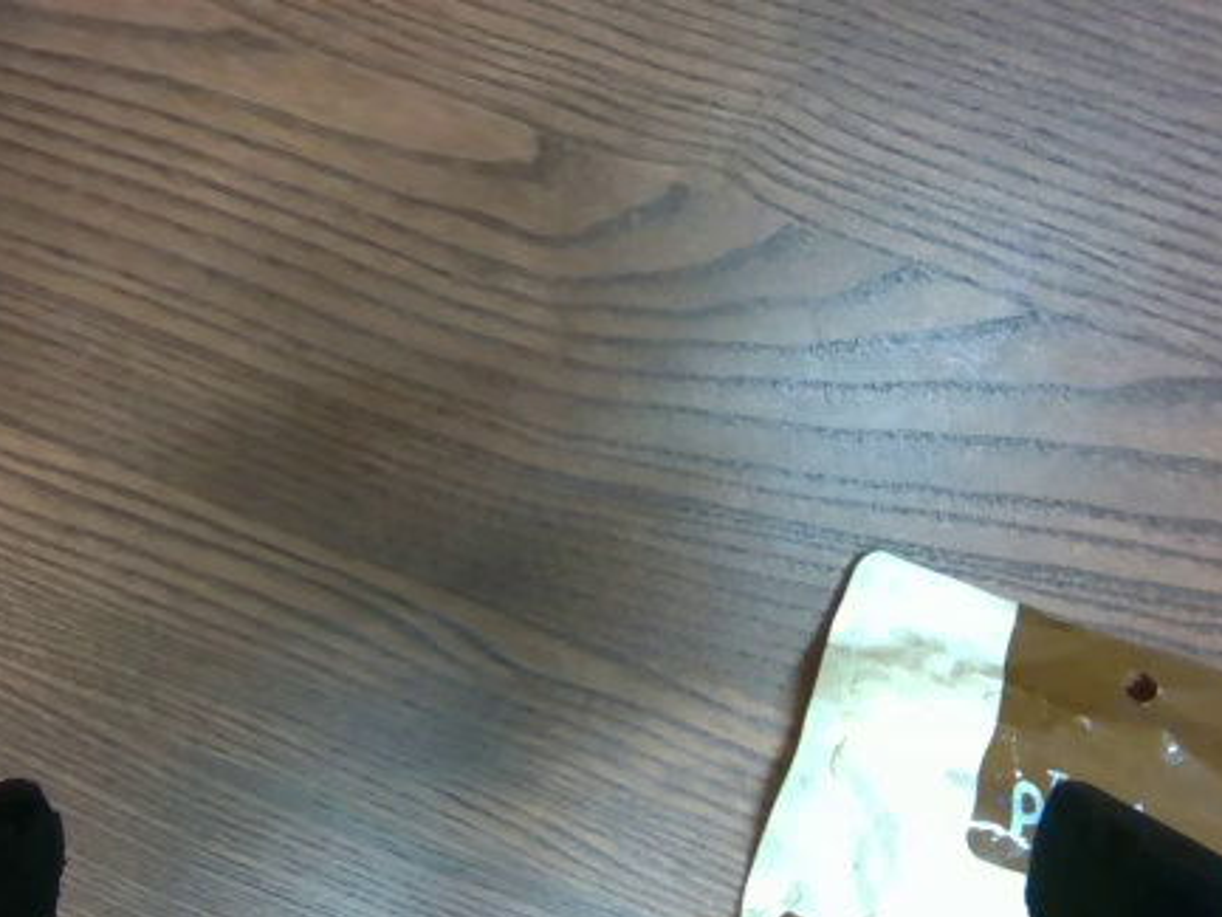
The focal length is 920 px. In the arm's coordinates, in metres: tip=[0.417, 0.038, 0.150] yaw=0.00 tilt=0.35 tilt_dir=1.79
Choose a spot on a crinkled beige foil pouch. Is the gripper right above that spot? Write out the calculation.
Crinkled beige foil pouch: at (983, 703)
Going straight down, the gripper lands at: (576, 570)
Gap right in the picture ≈ 0.110 m
Gap up in the picture ≈ -0.033 m
Picture right, in the arm's axes = (cos(yaw), sin(yaw)) = (cos(0.00), sin(0.00)) = (1.000, 0.000)
Picture up, in the arm's axes = (-sin(yaw), cos(yaw)) = (0.000, 1.000)
Move = gap right · picture right + gap up · picture up = 0.110 · (1.000, 0.000) + (-0.033) · (0.000, 1.000) = (0.110, -0.033) m
New position = tip + move = (0.417, 0.038) + (0.110, -0.033) = (0.527, 0.005) m
Length of the move = √(0.110² + (-0.033)²) = 0.115 m
Lined up (within 0.02 m)? 0.115 ≥ 0.02, so no
